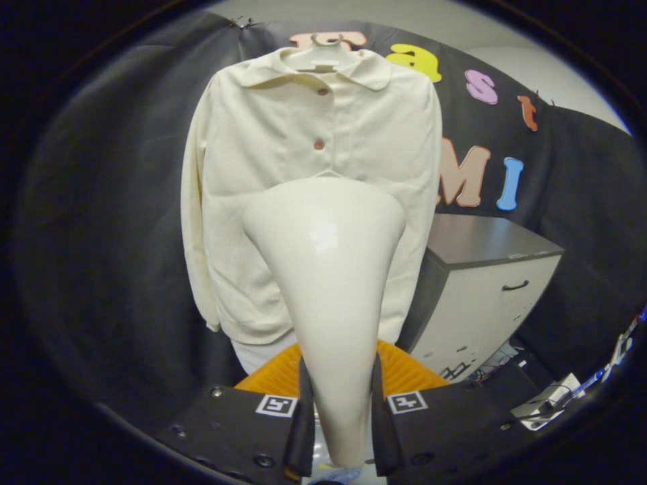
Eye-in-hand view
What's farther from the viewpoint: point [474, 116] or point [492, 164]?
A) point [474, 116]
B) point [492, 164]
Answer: B
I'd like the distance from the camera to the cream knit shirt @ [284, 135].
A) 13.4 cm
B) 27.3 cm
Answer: B
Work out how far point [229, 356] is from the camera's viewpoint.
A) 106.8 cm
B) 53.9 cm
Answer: B
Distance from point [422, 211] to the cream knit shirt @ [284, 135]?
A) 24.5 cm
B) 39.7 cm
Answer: A
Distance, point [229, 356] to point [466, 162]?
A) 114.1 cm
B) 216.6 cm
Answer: A
